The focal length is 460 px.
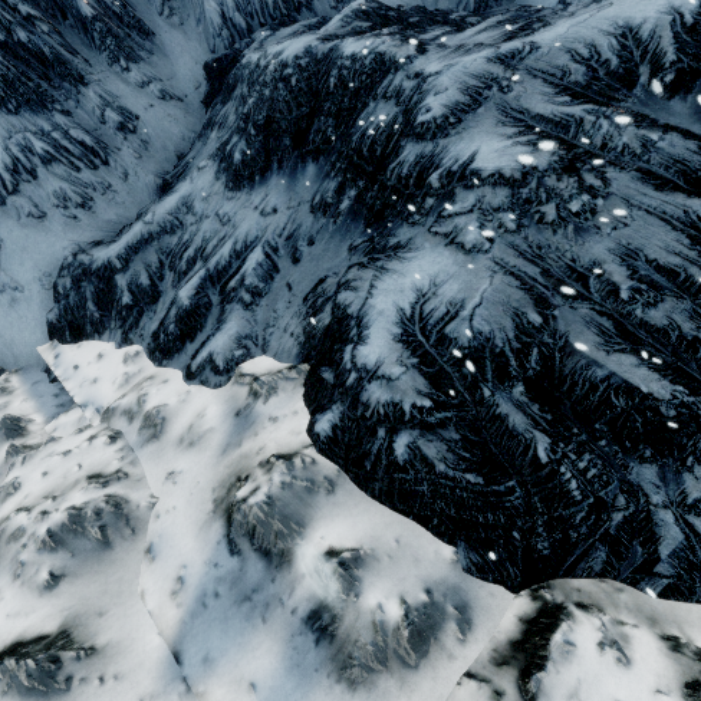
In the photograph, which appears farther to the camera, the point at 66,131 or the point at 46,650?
the point at 66,131

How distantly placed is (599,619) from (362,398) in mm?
2919

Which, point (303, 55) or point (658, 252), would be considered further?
point (303, 55)

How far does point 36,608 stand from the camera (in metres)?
5.86

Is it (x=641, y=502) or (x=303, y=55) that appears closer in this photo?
(x=641, y=502)

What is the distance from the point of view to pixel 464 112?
6.75 m

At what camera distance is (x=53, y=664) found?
5.23m

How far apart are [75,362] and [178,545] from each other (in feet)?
20.1

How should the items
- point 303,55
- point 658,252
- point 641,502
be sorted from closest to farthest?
point 641,502, point 658,252, point 303,55

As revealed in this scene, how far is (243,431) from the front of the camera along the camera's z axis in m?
6.96

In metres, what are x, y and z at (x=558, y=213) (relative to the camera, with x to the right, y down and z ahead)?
(2.41, -1.63, 5.59)

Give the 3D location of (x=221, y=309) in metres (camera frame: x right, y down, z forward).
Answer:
(-2.53, -0.81, 8.73)

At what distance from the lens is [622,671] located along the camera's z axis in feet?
12.5

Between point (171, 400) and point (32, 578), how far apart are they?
125 inches

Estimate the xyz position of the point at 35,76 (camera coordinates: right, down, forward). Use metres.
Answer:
(-8.95, -7.76, 12.03)

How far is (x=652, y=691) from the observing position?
3.70 meters

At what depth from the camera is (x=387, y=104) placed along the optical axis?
7900 millimetres

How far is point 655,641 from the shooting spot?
4.00 metres

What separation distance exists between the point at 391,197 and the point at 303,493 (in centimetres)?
458

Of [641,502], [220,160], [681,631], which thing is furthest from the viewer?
[220,160]

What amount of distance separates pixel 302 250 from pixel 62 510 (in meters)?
5.69

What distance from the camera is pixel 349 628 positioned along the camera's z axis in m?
4.76

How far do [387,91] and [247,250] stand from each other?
12.6 feet
